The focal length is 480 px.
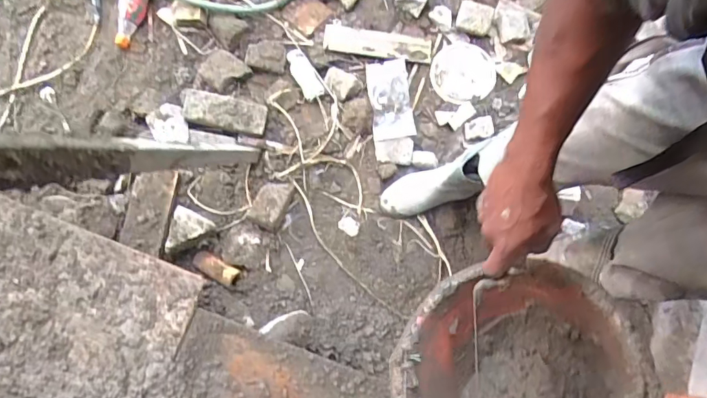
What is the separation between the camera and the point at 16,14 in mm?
1445

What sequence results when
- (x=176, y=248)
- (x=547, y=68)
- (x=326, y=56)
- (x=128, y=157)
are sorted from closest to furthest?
1. (x=547, y=68)
2. (x=128, y=157)
3. (x=176, y=248)
4. (x=326, y=56)

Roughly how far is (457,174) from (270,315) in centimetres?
56.8

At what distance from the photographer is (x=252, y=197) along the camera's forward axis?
1.290 meters

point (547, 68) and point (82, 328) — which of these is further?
point (82, 328)

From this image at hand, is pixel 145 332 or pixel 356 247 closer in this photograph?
pixel 145 332

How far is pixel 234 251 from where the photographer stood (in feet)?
4.022

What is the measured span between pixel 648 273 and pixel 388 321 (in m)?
0.624

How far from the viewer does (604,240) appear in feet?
3.102

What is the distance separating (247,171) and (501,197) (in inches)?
35.09

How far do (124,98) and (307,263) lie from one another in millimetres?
682

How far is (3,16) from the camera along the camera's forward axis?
1435 mm

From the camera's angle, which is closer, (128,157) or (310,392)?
(128,157)

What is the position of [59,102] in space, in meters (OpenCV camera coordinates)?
(-0.806, -0.267, 1.344)

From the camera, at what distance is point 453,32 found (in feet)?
4.465

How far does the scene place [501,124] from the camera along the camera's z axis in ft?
4.338

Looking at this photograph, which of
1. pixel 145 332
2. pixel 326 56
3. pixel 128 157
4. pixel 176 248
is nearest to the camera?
pixel 128 157

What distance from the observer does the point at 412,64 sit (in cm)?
134.7

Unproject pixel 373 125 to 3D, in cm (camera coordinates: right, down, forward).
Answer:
(5.4, -19.9, 130.1)

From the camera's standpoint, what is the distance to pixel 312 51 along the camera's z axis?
136.3cm

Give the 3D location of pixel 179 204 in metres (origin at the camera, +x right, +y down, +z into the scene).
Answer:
(-0.447, 0.014, 1.255)

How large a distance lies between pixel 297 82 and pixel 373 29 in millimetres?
269

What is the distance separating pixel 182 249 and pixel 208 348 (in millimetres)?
267
